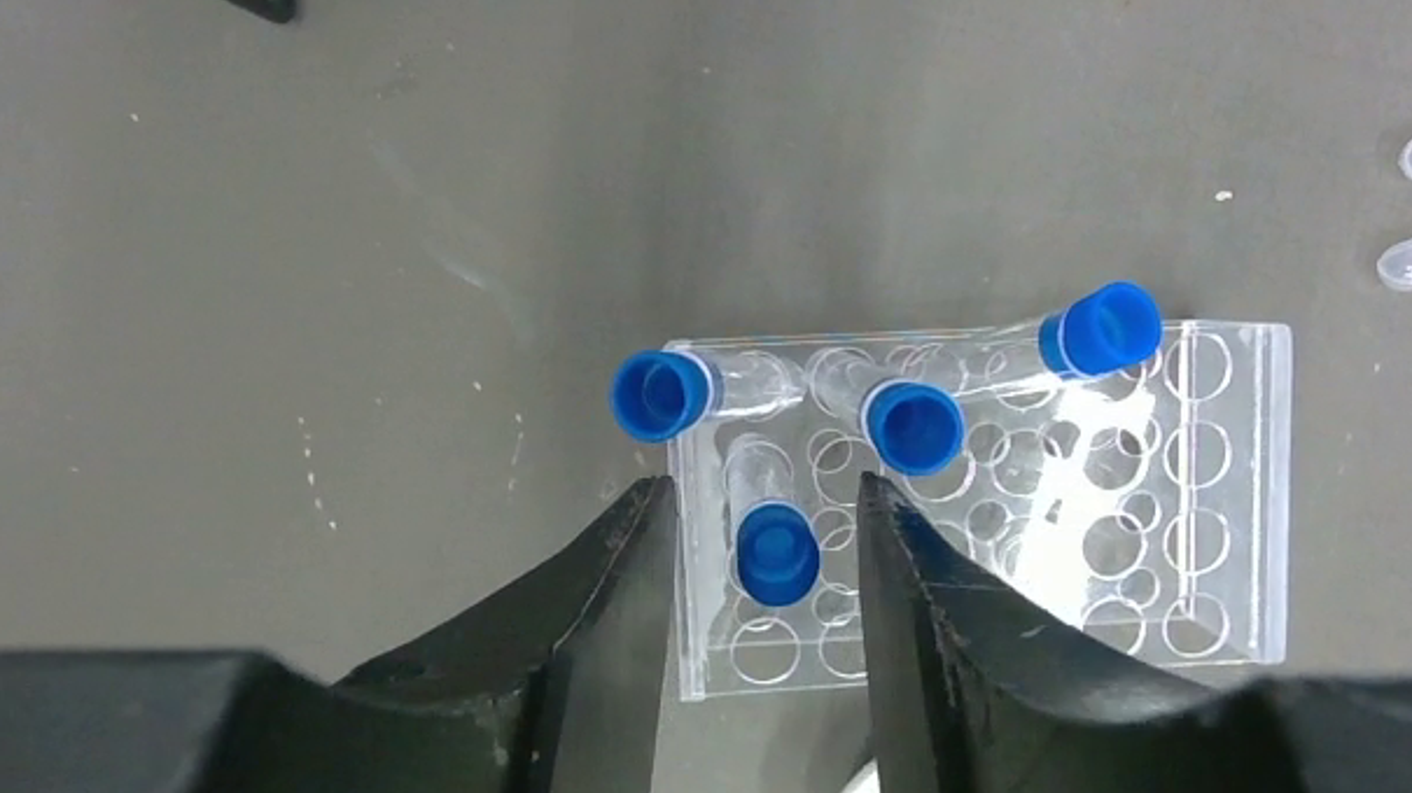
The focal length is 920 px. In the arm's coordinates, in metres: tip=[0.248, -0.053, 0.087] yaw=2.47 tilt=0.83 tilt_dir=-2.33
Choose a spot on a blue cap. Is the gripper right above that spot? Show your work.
Blue cap: pixel (1109, 330)
Where the gripper would land: (762, 501)
Offset right in the image ≈ 0.052 m
Offset up in the image ≈ 0.027 m
Image right, in the arm's axes = (cos(yaw), sin(yaw)) = (cos(2.47), sin(2.47)) = (-0.783, 0.622)
Image up, in the arm's axes = (-sin(yaw), cos(yaw)) = (-0.622, -0.783)
Move = offset right × image right + offset up × image up = 0.052 × (-0.783, 0.622) + 0.027 × (-0.622, -0.783) = (-0.058, 0.011) m
New position = tip + move = (0.248, -0.053) + (-0.058, 0.011) = (0.190, -0.042) m
Distance to move = √((-0.058)² + 0.011²) = 0.059 m
Lined up (within 0.02 m)? 0.059 ≥ 0.02, so no
